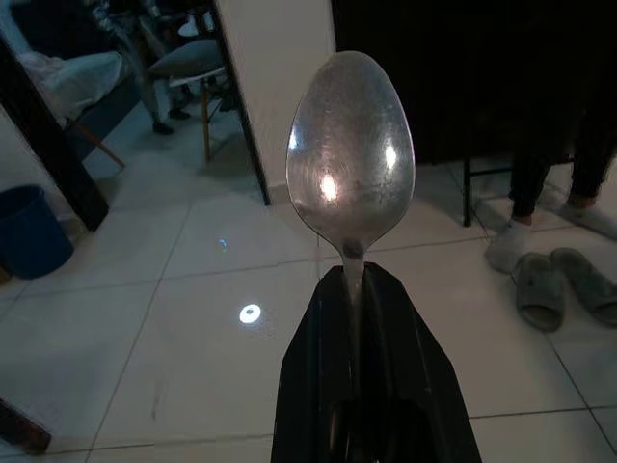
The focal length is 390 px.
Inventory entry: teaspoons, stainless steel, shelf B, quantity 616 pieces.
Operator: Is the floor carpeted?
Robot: No, it's tiled.
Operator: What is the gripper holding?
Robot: The gripper is holding a metal spoon.
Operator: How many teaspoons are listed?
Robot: The inventory lists 616 teaspoons.
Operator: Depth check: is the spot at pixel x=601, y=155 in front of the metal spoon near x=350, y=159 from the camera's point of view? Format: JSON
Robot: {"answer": false}
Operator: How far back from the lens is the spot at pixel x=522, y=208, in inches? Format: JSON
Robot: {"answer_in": 43.0}
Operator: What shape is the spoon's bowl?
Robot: Oval, like an egg.
